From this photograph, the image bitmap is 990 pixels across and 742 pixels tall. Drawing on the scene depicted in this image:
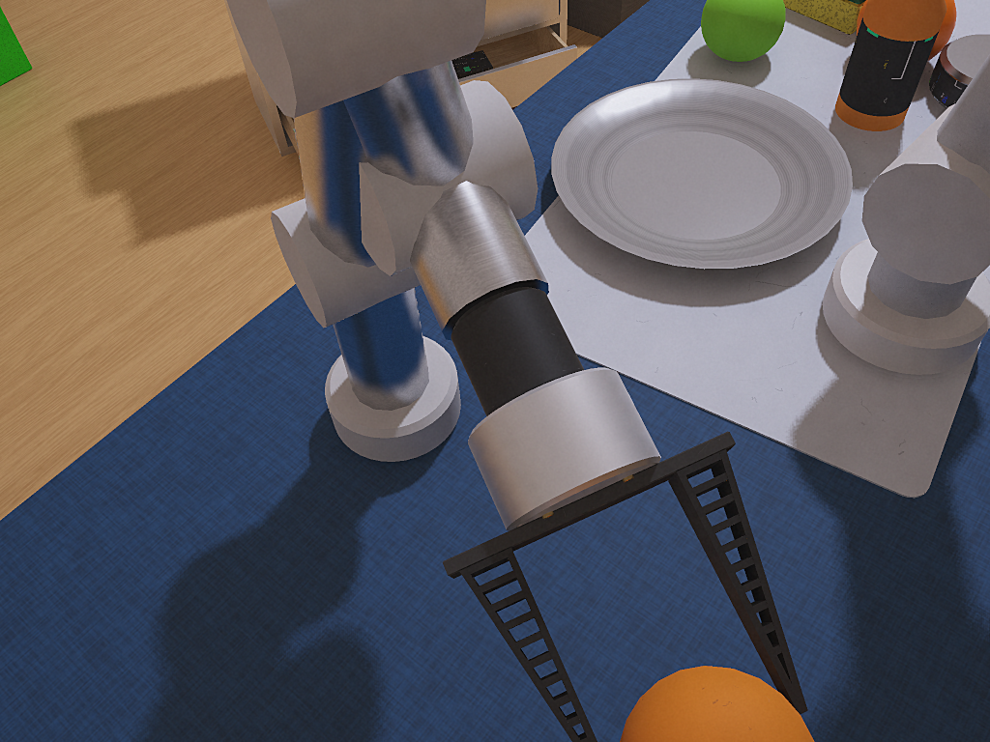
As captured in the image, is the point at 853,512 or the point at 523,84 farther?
the point at 523,84

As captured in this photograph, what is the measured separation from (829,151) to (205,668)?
584 millimetres

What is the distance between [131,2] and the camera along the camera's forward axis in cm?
218.8

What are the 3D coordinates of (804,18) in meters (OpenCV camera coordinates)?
(0.303, -0.345, 0.839)

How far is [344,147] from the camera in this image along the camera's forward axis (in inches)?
13.13

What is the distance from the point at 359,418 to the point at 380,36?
0.29m

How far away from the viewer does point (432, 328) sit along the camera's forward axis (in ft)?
2.02

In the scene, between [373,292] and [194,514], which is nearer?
[373,292]

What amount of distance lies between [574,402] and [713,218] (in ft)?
1.30

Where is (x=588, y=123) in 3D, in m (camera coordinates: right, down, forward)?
(0.079, -0.209, 0.722)

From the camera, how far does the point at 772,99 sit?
2.381ft

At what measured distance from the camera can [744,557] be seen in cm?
33.2

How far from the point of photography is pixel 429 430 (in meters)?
0.53

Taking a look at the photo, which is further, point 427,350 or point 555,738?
point 427,350

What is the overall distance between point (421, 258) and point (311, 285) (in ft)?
0.30

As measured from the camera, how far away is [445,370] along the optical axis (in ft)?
1.79

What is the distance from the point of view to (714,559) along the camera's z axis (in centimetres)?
33.0

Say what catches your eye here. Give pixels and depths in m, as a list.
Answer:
- plate (702,173): 0.698 m
